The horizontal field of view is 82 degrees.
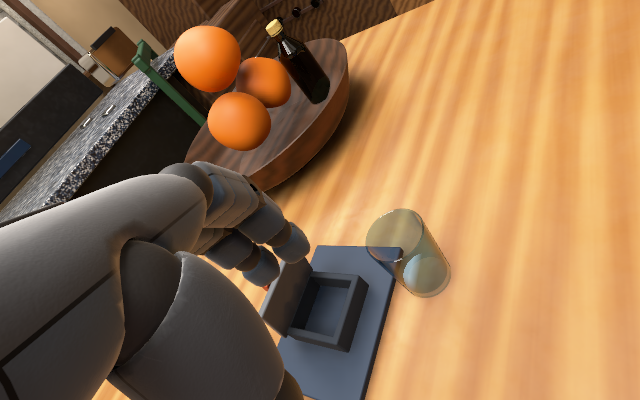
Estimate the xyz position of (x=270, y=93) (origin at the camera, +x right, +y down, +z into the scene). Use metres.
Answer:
(-0.092, -0.198, 0.688)

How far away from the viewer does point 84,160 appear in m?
1.251

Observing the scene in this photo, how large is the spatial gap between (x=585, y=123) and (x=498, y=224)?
0.149 meters

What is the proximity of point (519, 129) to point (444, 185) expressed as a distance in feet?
0.361

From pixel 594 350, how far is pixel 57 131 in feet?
6.562

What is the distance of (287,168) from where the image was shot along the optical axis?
1.964 feet

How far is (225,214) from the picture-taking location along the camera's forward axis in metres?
0.131

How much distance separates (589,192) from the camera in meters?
0.355

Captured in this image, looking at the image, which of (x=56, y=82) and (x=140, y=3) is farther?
(x=140, y=3)

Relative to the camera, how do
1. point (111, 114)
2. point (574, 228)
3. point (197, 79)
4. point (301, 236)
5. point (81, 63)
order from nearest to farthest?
1. point (301, 236)
2. point (574, 228)
3. point (197, 79)
4. point (111, 114)
5. point (81, 63)

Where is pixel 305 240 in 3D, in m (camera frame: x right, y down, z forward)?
(-0.007, 0.019, 0.177)

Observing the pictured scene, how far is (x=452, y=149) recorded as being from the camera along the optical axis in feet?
1.610

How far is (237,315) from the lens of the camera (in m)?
0.074

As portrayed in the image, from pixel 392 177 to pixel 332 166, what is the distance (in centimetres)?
13.1

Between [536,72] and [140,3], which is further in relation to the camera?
[140,3]

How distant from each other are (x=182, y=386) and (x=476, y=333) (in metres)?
0.331

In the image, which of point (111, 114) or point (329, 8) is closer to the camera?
point (111, 114)

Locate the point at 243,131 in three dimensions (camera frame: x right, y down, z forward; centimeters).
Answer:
(-13.2, -11.8, 63.7)

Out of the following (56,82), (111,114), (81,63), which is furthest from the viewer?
(81,63)

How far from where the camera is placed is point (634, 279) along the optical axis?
0.967 ft

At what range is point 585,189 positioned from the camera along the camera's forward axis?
359 millimetres

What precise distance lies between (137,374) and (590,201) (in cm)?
40.6

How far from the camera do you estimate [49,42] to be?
2190mm
